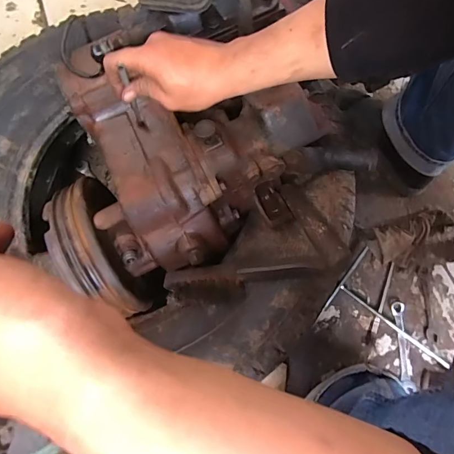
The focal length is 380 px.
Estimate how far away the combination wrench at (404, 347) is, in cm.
69.7
